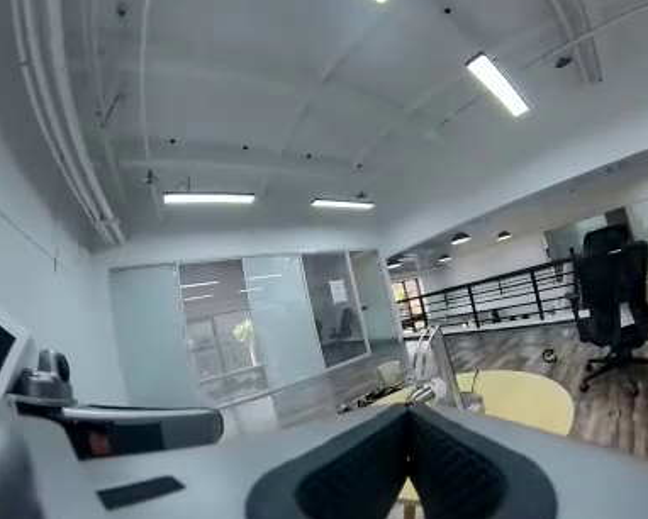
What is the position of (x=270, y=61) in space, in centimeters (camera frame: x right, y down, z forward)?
(-72.3, -219.7, 262.3)

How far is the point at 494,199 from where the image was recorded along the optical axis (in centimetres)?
356.6

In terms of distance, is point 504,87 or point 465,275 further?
point 465,275

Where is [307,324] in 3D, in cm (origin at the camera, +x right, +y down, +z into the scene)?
(-33.6, 123.6, 491.6)

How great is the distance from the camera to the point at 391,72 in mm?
2790

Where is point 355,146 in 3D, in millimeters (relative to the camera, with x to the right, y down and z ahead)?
(476, -1989, 4359)

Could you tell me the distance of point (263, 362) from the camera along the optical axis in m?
4.398

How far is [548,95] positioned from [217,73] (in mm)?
4473

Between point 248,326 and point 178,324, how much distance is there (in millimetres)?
1135

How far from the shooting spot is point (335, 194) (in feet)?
18.653

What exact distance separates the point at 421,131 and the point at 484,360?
3.659m

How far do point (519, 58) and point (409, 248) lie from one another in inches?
163.00

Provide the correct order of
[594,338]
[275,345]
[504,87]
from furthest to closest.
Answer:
[275,345], [504,87], [594,338]

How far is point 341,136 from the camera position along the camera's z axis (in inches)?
160.78

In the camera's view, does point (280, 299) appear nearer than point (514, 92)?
No

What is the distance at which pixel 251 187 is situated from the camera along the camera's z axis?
490.0 cm

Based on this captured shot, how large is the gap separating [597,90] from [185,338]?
7237 mm

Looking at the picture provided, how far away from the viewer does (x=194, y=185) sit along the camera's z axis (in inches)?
174.48

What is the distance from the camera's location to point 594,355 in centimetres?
142.6

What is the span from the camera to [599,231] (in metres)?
0.960

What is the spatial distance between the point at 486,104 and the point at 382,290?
14.754 feet

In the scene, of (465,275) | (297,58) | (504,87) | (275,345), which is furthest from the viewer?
(465,275)
